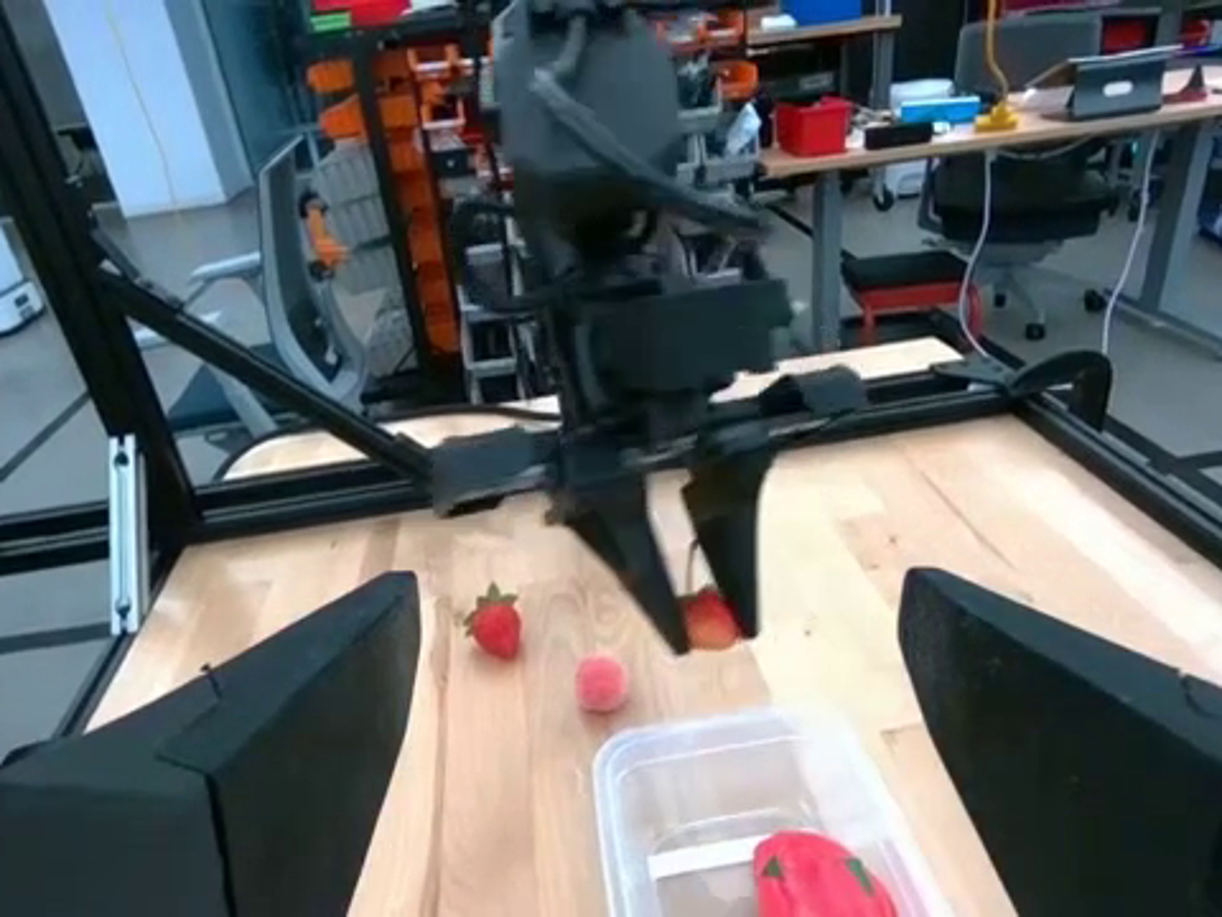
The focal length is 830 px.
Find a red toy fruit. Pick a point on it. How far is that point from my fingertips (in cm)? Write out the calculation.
Where the fingertips would meet: at (658, 603), depth ≈ 10.9 cm
Red toy fruit: at (815, 882), depth ≈ 31.7 cm
Forward = object depth − fingertip depth = 31.7 − 10.9 = 20.8 cm
Right of the fingertips ≈ 8.1 cm
Down from the fingertips ≈ 14.4 cm
Total distance = √(forward² + right² + down²) = √(20.8² + 8.1² + 14.4²) = 26.6 cm
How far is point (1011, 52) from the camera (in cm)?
257.6
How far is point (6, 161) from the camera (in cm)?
53.5
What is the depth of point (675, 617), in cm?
31.2
